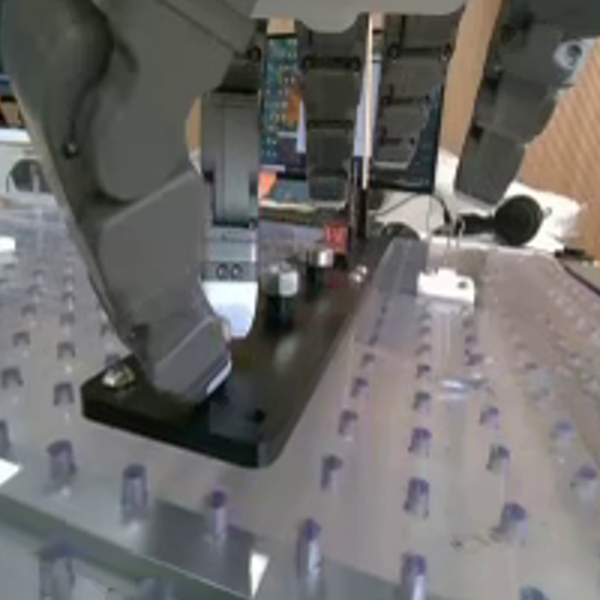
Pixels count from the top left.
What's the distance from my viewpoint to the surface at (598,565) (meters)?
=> About 0.094 m.
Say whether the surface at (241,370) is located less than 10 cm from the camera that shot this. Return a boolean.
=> False
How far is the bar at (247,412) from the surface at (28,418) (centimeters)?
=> About 7.0 cm.
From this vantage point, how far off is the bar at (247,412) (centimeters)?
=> About 12.9 cm.
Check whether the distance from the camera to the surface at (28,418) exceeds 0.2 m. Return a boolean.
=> False
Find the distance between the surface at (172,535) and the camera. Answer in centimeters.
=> About 9.5 cm.
